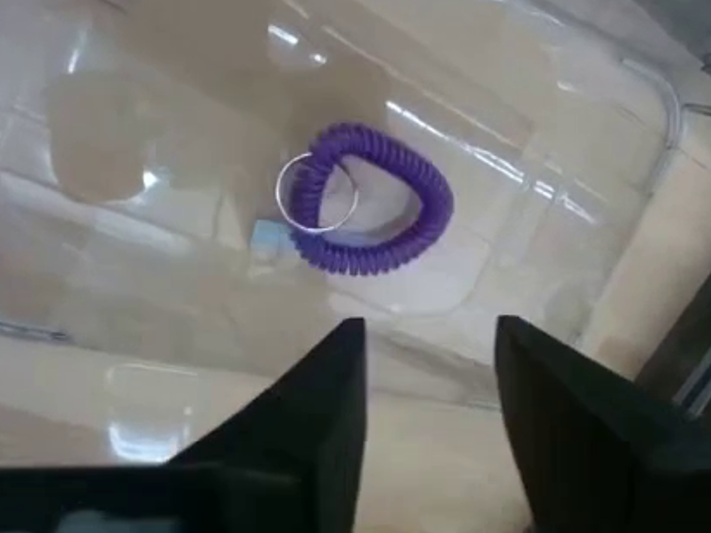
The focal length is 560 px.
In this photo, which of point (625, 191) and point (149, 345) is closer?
point (149, 345)

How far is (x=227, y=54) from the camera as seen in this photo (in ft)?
0.528

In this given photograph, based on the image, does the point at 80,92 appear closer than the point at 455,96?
Yes

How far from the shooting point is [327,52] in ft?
0.547

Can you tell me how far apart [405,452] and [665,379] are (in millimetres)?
122

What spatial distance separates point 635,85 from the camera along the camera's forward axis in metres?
0.195

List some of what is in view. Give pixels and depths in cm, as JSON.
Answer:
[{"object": "purple spring keychain", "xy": [369, 203], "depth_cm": 18.9}]

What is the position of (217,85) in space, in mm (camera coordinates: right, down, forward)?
(-40, -52, 164)

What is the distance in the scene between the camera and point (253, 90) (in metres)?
0.166

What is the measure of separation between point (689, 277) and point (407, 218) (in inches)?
5.40

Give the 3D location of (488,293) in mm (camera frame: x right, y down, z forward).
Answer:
(51, 10, 215)

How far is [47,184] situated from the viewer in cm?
16.4

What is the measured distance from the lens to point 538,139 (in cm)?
19.4

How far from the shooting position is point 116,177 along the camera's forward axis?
16.7cm

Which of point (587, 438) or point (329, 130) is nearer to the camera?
point (587, 438)

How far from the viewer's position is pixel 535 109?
19.0 cm

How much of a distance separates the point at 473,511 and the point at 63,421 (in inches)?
6.95
